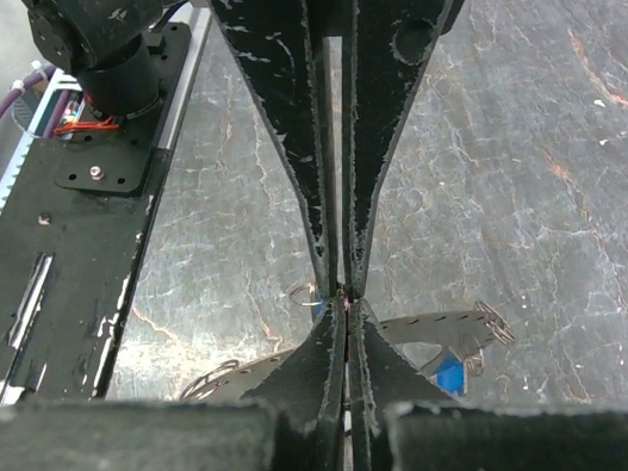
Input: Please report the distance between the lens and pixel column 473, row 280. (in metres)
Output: Pixel column 473, row 280 sits about 0.384m away.
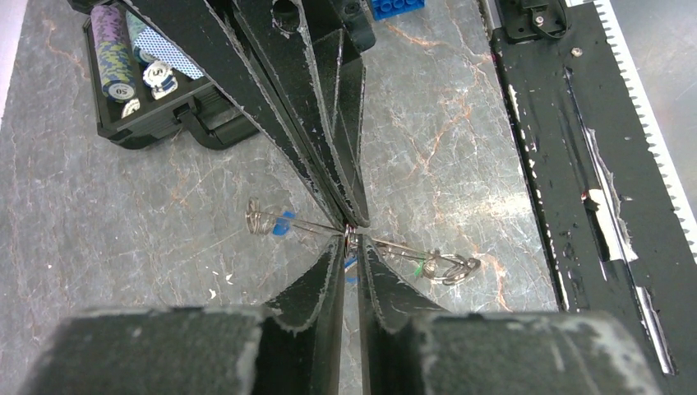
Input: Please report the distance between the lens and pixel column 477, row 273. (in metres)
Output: Pixel column 477, row 273 sits about 0.349m away.
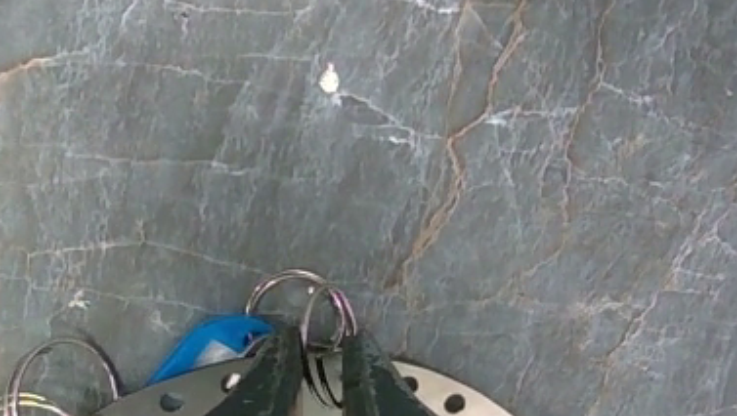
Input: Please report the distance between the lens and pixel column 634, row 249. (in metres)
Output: Pixel column 634, row 249 sits about 0.177m away.
